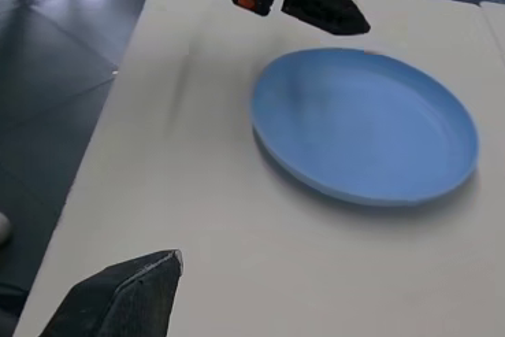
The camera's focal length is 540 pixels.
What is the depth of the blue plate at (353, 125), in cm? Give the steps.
Physical size: about 17.6 cm
Edge pixels: (253, 104), (477, 152)
Size in the image = sqrt((477 - 253)^2 + (152 - 104)^2) = 229 px
Depth = focal length * physical size / size in the image = 540 * 17.6 / 229 = 41.5 cm
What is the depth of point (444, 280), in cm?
35.2
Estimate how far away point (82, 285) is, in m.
0.08
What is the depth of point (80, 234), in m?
0.33
